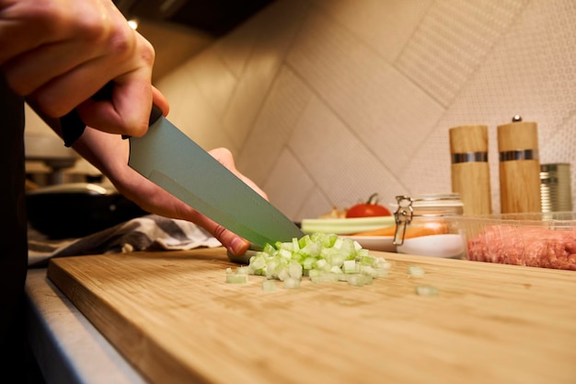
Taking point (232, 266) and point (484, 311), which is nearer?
point (484, 311)

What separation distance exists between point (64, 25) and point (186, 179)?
0.95 feet

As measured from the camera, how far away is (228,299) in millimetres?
471

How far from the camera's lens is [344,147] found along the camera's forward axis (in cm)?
156

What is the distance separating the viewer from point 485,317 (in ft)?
1.23

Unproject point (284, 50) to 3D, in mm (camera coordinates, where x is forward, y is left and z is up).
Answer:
(1889, 14, 620)

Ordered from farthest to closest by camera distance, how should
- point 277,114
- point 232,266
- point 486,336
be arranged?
point 277,114, point 232,266, point 486,336

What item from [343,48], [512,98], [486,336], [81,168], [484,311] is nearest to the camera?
[486,336]

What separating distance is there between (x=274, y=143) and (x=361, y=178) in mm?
580

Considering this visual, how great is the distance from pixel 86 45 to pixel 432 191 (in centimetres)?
106

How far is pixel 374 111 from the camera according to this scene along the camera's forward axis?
1.44 m

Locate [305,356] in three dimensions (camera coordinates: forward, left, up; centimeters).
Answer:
(30, -1, -11)

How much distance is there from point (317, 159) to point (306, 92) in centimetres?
29

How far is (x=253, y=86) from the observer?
210cm

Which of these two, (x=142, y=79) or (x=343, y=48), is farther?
(x=343, y=48)

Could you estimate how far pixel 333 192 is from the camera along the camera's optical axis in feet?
5.32

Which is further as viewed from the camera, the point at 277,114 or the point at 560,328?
the point at 277,114

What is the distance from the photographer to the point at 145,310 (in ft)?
1.38

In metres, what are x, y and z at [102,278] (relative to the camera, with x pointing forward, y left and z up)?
(0.62, 0.27, -0.12)

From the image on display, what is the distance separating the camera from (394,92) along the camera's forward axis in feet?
4.52

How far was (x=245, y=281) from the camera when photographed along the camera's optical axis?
1.86 feet

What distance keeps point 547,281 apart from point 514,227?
0.57 feet

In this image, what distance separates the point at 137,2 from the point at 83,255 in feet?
3.31
